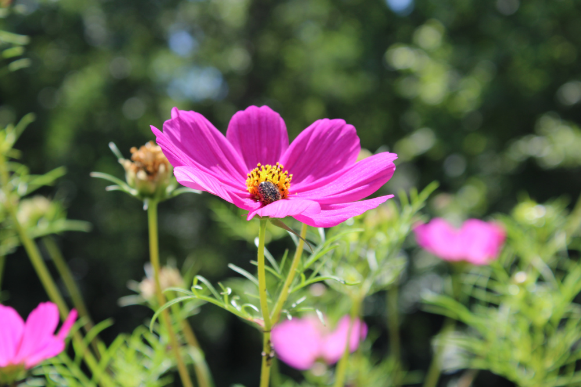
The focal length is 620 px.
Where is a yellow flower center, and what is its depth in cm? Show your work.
Pixel: (271, 184)
Edge pixels: (246, 183), (290, 182)
Apparent size = sqrt((290 - 246)**2 + (183 - 182)**2) = 44 px
Actual size ~ 1.3 cm
Distance = focal length * actual size / apparent size = 620 * 1.3 / 44 = 18.3 cm
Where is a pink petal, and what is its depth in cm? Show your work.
Pixel: (351, 181)
Edge pixels: (301, 197), (395, 166)
Apparent size = sqrt((395 - 301)**2 + (197 - 166)**2) = 99 px
Actual size ~ 2.8 cm
Distance = focal length * actual size / apparent size = 620 * 2.8 / 99 = 17.5 cm
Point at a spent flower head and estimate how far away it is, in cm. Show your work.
Pixel: (145, 174)
Edge pixels: (92, 172), (197, 191)
Apparent size = sqrt((197 - 92)**2 + (191 - 172)**2) = 107 px
Actual size ~ 3.4 cm
Distance = focal length * actual size / apparent size = 620 * 3.4 / 107 = 19.7 cm
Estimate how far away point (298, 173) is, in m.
0.199
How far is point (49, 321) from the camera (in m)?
0.205
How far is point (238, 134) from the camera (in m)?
0.198
